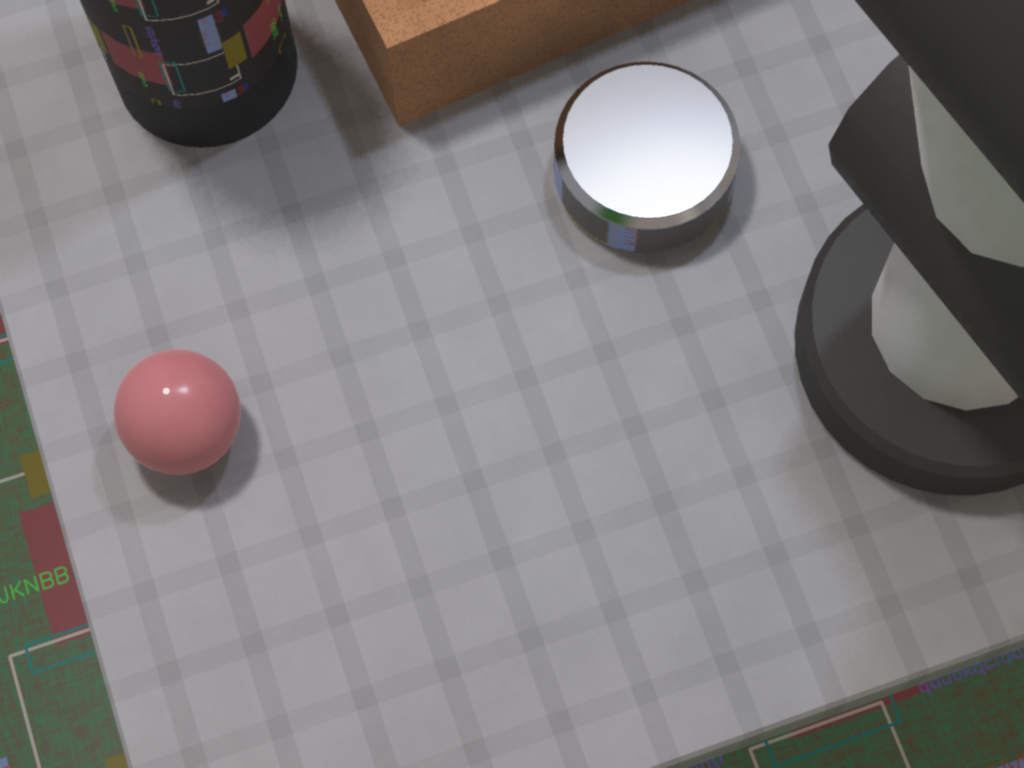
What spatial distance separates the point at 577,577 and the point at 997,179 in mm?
326

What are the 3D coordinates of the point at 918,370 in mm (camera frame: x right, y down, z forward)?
(172, -6, 833)

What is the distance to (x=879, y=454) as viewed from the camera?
2.796 ft

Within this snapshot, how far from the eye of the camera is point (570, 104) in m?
0.903

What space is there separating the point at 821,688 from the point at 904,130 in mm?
261

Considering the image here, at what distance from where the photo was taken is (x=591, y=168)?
890mm

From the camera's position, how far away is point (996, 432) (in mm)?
845

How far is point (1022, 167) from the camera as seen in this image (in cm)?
46.2

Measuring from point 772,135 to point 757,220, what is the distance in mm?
45

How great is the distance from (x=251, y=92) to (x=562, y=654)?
0.293 metres

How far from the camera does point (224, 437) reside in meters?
0.850

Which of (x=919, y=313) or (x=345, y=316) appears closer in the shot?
(x=919, y=313)

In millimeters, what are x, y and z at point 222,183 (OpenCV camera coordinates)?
(-137, -95, 929)

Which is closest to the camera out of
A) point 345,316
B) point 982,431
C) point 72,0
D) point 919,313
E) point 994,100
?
point 994,100

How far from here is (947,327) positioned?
2.564 ft

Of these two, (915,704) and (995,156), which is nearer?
(995,156)

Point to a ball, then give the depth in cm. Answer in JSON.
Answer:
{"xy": [177, 412], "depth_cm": 83.4}

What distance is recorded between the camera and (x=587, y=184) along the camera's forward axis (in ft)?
2.912
